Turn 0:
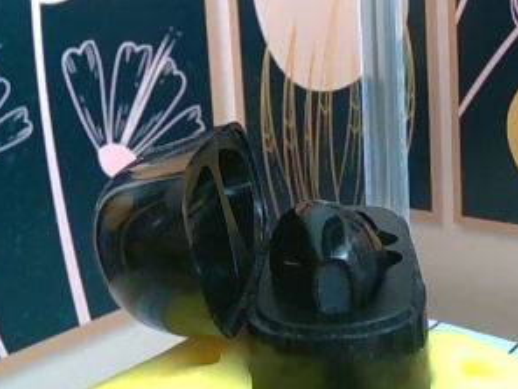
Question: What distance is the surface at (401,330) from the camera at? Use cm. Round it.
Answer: 7 cm or so.

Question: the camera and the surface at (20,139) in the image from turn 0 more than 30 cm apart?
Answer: Yes

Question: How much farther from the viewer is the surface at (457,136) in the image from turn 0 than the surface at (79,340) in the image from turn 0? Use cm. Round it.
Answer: Just about 21 cm.

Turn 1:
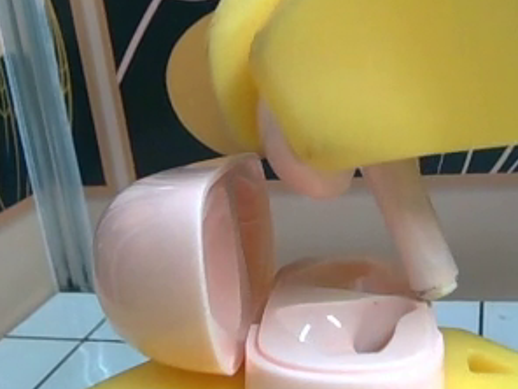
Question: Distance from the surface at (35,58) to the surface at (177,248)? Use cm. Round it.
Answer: The distance is about 82 cm.

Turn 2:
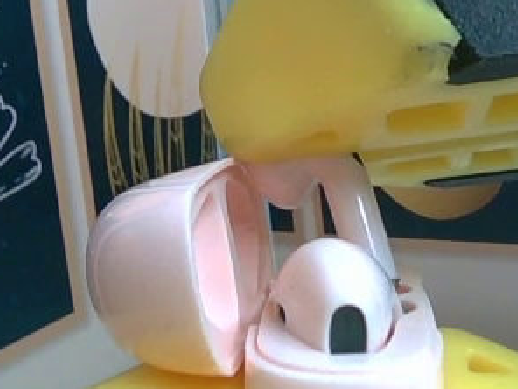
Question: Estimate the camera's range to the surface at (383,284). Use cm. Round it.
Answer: 7 cm or so.

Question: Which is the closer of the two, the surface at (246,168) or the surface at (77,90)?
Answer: The nearer one is the surface at (246,168).

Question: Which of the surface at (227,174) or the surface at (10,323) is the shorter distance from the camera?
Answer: That would be the surface at (227,174).

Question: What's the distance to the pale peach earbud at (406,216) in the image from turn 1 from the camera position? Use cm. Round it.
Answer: I'd say 8 cm.

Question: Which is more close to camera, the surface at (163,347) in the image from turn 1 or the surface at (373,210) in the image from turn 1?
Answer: The surface at (163,347) in the image from turn 1 is nearer.

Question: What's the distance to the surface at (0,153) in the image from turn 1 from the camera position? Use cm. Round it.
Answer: 83 cm.

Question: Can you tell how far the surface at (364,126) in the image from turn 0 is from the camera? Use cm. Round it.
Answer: I'd estimate 89 cm.

